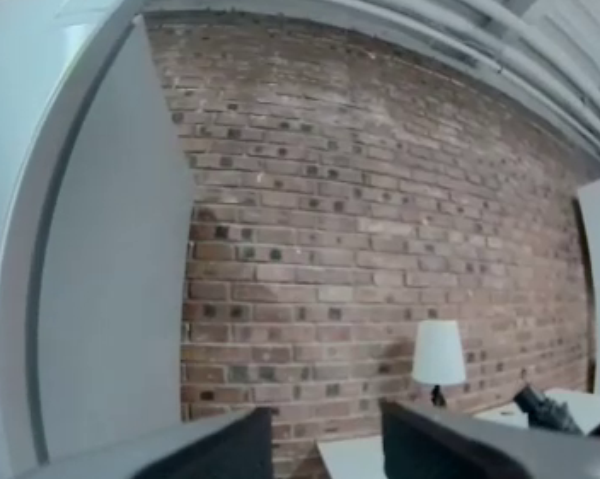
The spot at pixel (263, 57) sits 0.959 metres from the camera.
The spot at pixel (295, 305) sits 0.713 metres from the camera.
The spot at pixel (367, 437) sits 0.627 metres from the camera.
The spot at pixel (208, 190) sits 0.766 metres from the camera.
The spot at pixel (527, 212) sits 1.021 metres from the camera.
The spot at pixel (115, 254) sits 0.278 metres from the camera.
